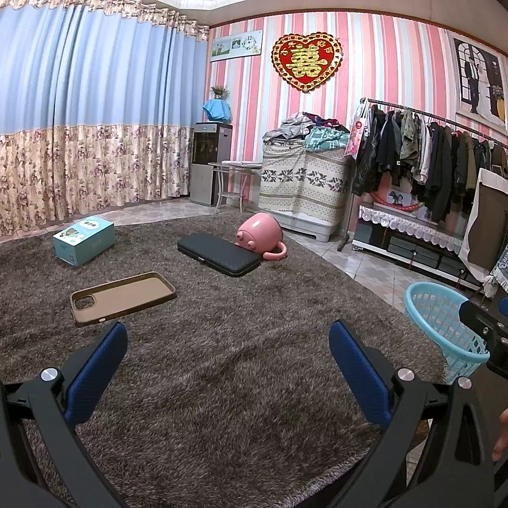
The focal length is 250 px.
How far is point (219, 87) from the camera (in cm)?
261.4
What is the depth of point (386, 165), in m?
1.516
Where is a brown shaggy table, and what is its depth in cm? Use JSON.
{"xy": [227, 399], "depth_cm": 19.6}
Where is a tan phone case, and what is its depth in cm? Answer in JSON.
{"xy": [123, 298], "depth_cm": 32.7}
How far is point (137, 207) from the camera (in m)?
2.695
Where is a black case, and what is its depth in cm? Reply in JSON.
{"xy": [219, 254], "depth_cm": 44.8}
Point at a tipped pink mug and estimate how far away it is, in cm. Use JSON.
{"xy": [261, 242], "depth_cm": 46.0}
